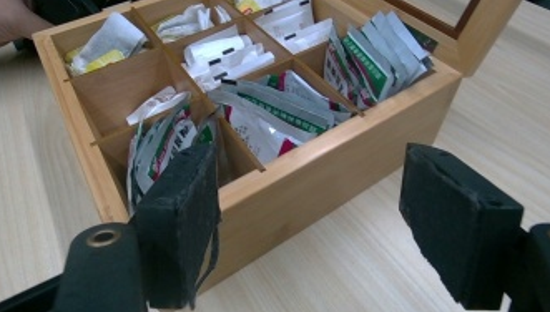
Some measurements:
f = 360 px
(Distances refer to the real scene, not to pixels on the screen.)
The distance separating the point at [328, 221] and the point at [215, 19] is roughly 20 cm.
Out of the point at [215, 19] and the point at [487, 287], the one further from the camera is the point at [215, 19].
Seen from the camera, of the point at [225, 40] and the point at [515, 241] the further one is the point at [225, 40].
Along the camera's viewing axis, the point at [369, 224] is 25 cm out.
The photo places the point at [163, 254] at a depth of 7 cm.
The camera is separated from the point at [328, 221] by 25 cm.
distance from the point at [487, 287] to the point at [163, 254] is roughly 6 cm
